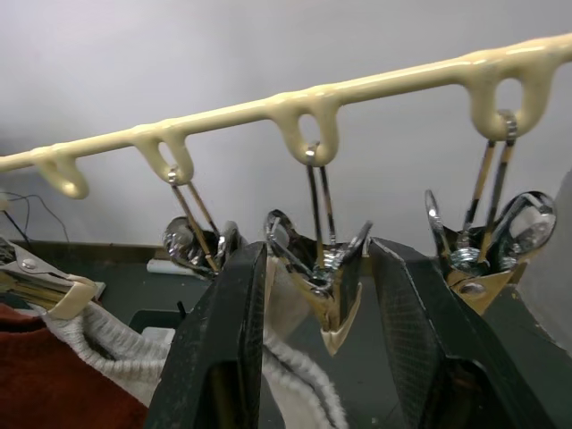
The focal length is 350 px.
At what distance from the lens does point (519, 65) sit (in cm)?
8.6

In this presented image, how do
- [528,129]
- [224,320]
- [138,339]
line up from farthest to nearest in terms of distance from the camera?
[138,339] → [528,129] → [224,320]

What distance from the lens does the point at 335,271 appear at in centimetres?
11.7

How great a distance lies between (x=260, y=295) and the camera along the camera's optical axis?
82mm

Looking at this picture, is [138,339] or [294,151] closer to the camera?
[294,151]

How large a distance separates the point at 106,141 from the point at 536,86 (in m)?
0.129

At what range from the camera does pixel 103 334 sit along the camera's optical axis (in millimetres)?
180

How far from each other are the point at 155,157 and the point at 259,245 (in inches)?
2.11

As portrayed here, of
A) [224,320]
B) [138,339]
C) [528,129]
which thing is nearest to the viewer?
[224,320]

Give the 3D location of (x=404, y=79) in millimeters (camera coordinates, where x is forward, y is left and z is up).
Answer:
(91, -30, 36)

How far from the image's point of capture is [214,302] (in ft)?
0.234

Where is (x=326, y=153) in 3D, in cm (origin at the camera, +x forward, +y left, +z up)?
(10.7, -1.2, 1.9)

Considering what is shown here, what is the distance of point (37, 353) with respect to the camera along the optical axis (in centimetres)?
18.3

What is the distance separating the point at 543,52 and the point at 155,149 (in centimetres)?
11.4

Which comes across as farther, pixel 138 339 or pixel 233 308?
pixel 138 339

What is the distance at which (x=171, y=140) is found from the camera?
4.54 inches

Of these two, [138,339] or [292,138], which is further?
[138,339]

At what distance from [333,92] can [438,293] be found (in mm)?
59

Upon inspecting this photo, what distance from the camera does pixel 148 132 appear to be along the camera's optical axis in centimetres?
11.5

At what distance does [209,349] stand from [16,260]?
5.40 inches

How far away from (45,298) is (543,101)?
7.99 inches

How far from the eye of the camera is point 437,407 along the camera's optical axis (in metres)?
0.065

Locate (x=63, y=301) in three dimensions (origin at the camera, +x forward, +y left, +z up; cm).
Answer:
(16.6, 10.6, -4.0)
